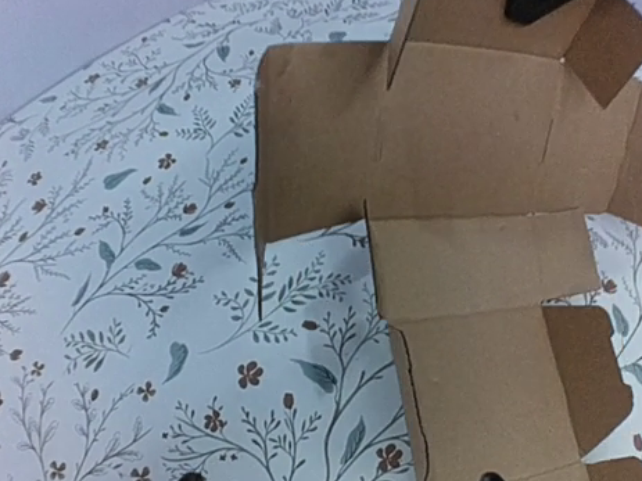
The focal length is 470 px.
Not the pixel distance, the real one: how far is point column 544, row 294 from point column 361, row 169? 14.4 cm
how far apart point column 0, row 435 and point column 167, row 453 13.4 cm
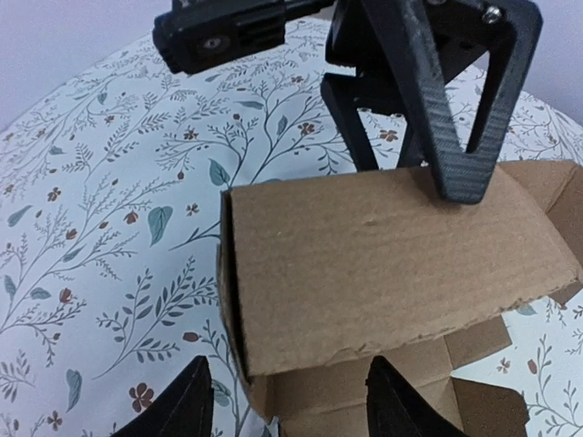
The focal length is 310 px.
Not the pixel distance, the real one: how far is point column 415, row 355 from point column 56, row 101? 49.5 cm
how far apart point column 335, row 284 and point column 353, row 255 1.0 cm
